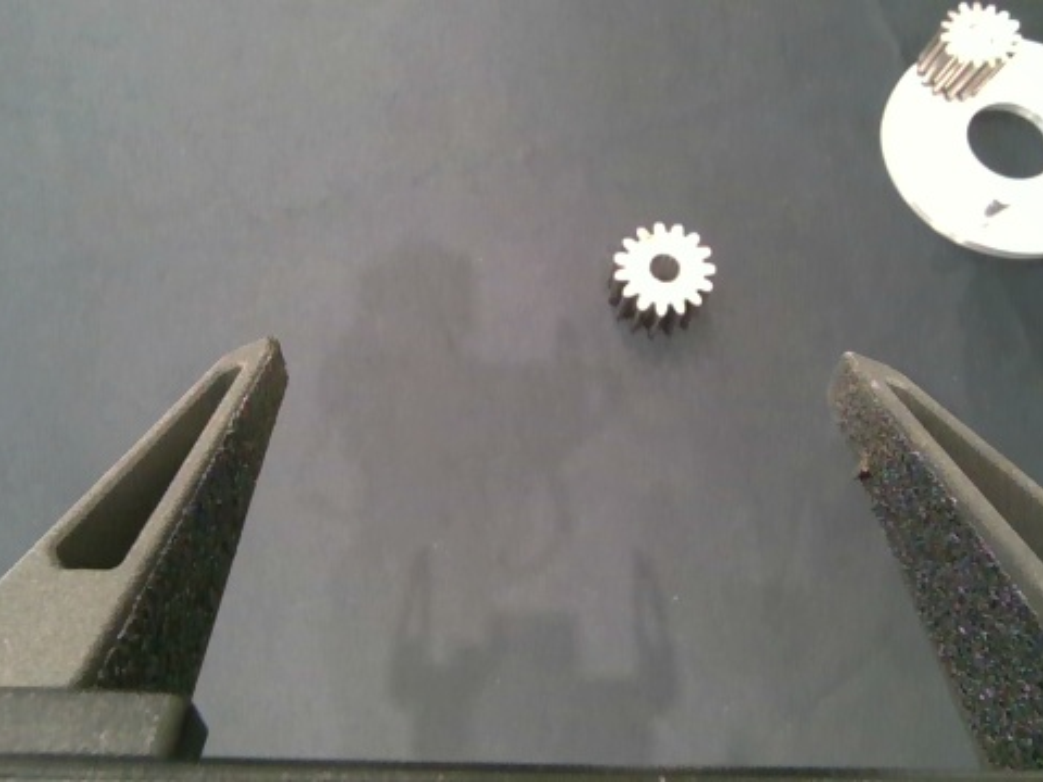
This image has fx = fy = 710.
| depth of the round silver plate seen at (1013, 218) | 38.5 cm |
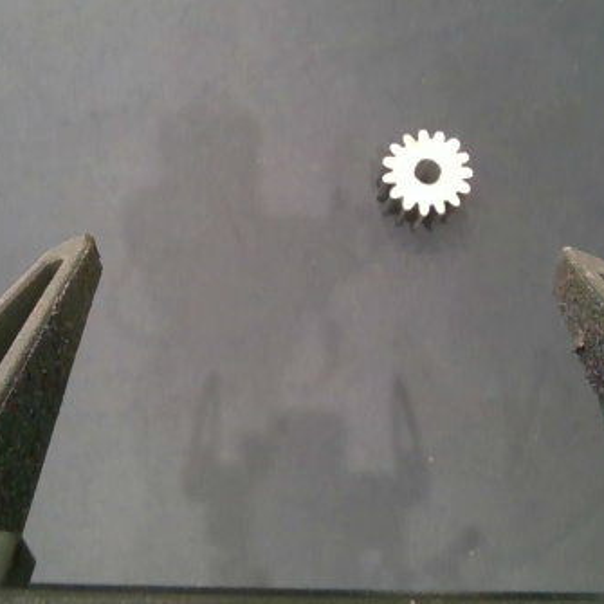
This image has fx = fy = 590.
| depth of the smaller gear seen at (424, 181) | 34.9 cm |
